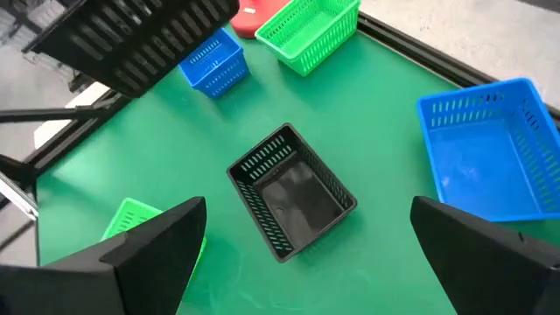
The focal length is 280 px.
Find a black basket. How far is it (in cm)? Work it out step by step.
Location: (294, 195)
Endpoints: (253, 148), (320, 234)
Size in the image = √((320 − 253)² + (234 − 148)²) = 109 px
Actual size ≈ 14.7 cm
Depth = focal length × actual size ÷ size in the image = 280 × 14.7 ÷ 109 = 37.8 cm
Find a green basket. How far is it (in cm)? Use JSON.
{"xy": [304, 33], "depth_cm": 52.8}
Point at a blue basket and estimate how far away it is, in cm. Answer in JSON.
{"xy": [493, 139], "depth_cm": 33.8}
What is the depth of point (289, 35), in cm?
52.6
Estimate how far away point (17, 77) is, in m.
2.999
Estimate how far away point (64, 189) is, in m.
0.596
